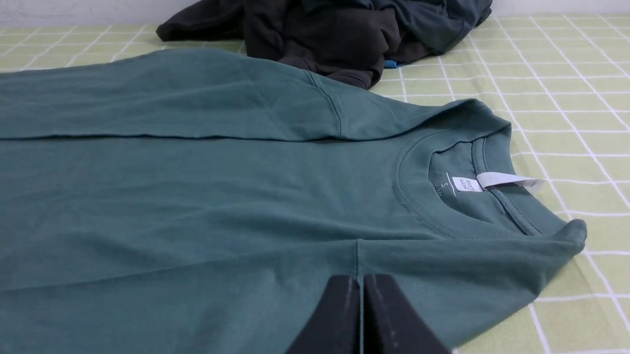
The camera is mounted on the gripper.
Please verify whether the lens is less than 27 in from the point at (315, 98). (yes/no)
Yes.
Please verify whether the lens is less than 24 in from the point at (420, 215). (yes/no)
Yes.
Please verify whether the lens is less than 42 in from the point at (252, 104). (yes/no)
Yes.
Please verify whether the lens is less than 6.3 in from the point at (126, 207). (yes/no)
No.
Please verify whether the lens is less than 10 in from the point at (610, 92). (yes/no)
No.
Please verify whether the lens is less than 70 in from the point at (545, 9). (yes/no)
Yes.
